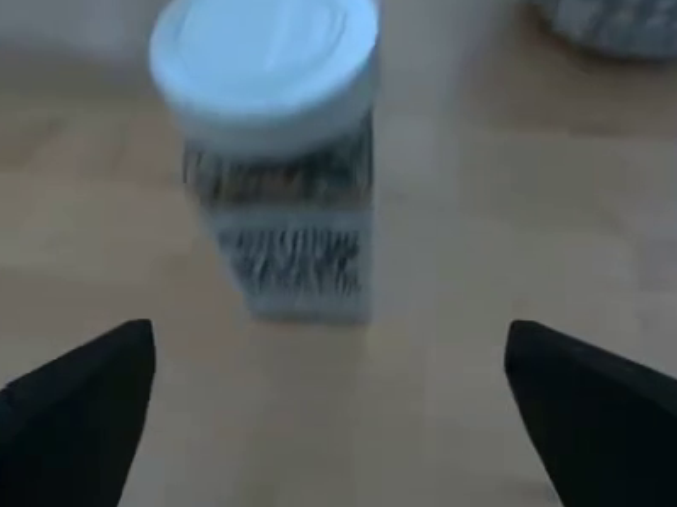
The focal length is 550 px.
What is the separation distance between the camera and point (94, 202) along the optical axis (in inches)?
8.61

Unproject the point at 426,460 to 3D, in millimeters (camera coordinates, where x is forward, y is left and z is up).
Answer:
(171, -26, -63)

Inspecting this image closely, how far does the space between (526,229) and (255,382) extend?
111 millimetres

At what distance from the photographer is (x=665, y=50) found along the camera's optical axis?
222 mm

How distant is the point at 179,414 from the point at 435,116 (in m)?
0.153

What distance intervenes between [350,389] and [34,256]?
13.5cm

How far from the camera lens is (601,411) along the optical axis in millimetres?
83

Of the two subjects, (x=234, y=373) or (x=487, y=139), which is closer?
(x=234, y=373)

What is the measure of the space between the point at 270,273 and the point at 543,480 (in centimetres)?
10.0

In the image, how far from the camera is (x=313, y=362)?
18.5cm

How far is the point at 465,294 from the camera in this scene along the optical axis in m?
0.195

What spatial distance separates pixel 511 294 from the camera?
0.639 feet

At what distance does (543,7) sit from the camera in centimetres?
23.6

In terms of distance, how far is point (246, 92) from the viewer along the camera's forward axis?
0.322 feet

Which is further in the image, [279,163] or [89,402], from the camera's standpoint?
[279,163]

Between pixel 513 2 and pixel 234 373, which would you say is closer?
pixel 234 373

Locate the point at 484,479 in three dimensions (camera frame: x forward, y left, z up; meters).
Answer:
(0.168, -0.043, -0.067)
